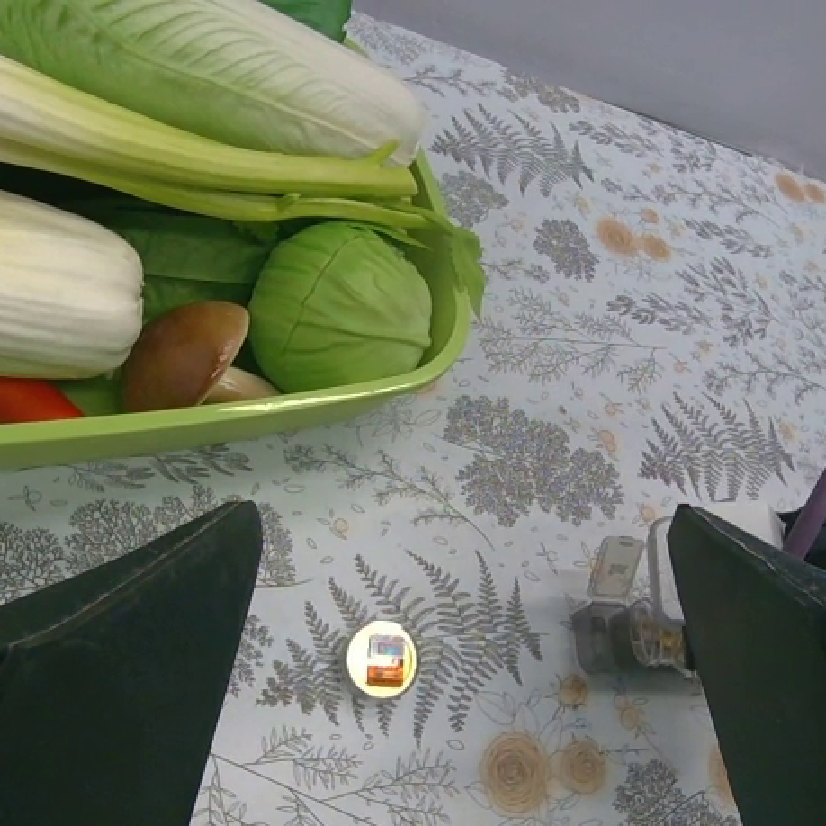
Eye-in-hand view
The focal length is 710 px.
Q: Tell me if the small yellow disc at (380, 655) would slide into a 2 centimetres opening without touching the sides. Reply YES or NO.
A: NO
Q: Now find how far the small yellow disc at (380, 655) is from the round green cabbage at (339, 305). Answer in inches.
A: Close to 6.8 inches.
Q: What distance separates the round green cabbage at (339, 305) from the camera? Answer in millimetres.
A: It's 338 millimetres away.
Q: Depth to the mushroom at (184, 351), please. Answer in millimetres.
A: The camera is 323 millimetres from the mushroom at (184, 351).
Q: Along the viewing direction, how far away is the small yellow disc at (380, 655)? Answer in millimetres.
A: Estimated at 350 millimetres.
